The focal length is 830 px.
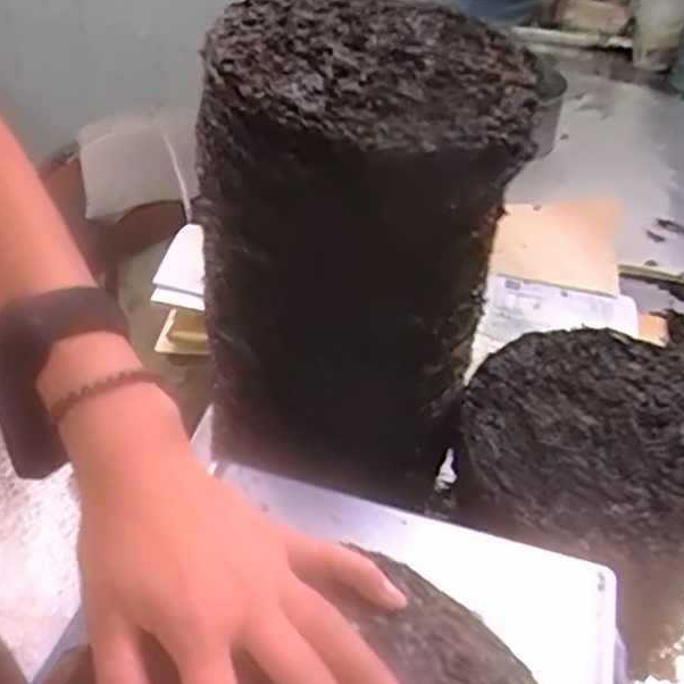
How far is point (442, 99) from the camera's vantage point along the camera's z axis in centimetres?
45.7

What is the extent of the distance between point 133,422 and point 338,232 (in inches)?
6.42

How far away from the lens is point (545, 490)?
566 mm

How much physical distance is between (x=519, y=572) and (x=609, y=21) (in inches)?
45.66

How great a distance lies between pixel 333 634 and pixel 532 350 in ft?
1.154

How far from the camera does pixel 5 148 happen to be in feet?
1.277

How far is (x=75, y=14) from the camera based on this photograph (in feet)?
5.647

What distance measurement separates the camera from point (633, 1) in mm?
1293

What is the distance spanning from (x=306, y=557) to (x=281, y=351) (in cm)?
19.6

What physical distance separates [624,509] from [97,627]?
1.189 ft

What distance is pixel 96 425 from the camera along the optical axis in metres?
0.345

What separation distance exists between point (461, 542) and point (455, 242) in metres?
0.169

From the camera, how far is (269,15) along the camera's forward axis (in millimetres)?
498

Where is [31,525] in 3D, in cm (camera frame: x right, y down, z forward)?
(-53.3, 31.4, 139.8)

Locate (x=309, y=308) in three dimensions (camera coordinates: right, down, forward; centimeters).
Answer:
(-2.0, -2.0, 49.8)

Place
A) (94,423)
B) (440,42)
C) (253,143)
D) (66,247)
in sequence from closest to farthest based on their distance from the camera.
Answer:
(94,423)
(66,247)
(253,143)
(440,42)

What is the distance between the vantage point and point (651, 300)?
3.021 feet

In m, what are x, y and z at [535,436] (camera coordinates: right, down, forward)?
(0.136, 0.067, 0.594)

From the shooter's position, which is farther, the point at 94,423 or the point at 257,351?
the point at 257,351

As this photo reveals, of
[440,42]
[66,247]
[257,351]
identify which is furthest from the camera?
[257,351]

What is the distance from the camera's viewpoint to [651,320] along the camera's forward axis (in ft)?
2.910

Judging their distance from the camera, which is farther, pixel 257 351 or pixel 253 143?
pixel 257 351

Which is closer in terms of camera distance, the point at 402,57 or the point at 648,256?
the point at 402,57
